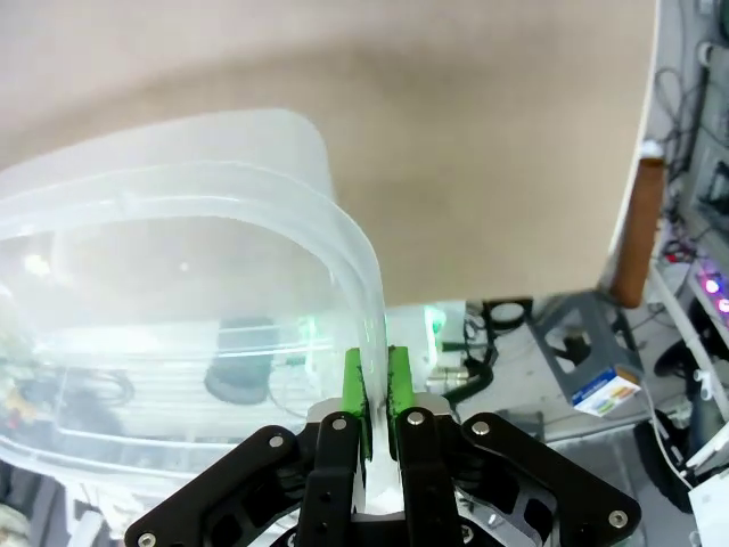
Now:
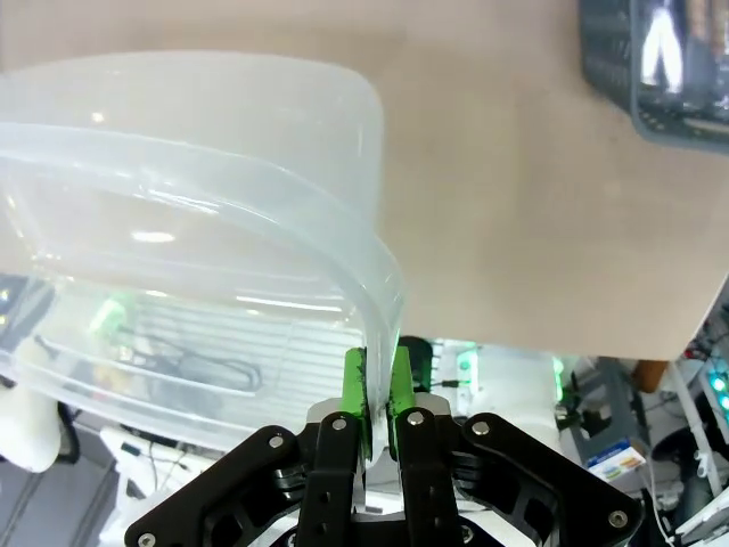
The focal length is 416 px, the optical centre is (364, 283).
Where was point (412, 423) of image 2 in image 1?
on the gripper
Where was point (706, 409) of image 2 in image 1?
[702, 318]
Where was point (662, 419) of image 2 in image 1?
[657, 333]
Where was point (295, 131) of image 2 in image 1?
out of view
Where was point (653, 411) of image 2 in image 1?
[643, 327]
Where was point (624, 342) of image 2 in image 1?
[476, 276]
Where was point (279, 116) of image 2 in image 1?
out of view
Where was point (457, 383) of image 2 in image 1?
[305, 360]
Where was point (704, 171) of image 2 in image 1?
out of view
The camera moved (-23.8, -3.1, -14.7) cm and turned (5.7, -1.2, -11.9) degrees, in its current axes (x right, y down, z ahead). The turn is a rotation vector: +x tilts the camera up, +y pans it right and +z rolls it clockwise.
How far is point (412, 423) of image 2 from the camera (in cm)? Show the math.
In image 1: it moves with the camera, so can't triangulate
Depth by eye ≈ 10.6 cm
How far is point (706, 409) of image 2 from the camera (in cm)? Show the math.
In image 1: (702, 318)
Lens distortion: too large to triangulate
Depth by eye ≈ 149.0 cm
